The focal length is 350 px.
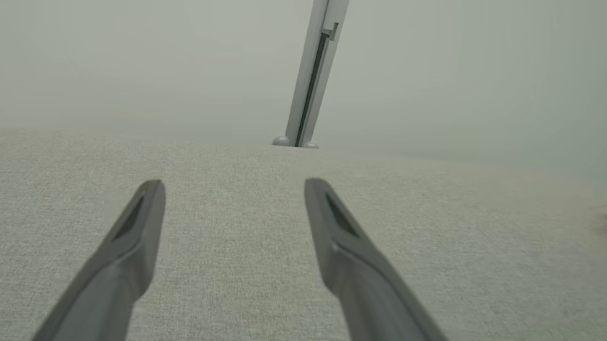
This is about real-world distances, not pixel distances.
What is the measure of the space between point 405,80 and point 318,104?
0.194 meters

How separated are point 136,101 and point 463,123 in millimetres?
758

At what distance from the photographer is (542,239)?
0.419 meters

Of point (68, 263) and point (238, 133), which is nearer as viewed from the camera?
point (68, 263)

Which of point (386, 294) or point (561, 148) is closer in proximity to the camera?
point (386, 294)

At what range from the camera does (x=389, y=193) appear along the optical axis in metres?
0.428

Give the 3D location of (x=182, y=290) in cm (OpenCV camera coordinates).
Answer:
(-8.4, 8.5, 24.0)

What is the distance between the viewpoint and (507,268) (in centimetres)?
35.4

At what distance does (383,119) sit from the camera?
0.851m

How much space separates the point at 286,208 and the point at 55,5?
0.623 meters

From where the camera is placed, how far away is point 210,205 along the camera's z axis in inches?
12.90

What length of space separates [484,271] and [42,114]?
2.728 feet

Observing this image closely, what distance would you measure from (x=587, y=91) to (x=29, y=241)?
1.132m

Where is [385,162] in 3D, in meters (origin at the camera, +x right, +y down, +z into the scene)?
(0.112, -0.011, 0.515)

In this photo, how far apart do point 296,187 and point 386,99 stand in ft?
1.664

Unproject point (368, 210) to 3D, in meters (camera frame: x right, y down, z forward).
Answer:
(0.066, 0.042, 0.381)

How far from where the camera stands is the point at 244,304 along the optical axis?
0.802 feet

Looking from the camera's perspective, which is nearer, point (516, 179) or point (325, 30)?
point (516, 179)

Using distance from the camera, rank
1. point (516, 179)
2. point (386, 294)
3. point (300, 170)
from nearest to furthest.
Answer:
1. point (386, 294)
2. point (300, 170)
3. point (516, 179)

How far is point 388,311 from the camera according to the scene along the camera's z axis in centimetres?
7.0

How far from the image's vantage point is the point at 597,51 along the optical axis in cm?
86.6

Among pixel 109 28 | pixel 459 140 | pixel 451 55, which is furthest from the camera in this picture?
pixel 459 140

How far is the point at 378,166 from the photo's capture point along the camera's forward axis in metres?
0.499
